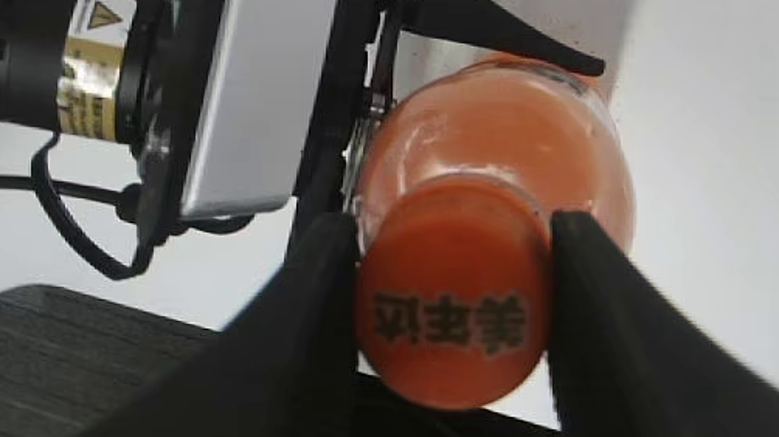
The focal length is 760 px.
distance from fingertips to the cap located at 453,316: 0.7 cm
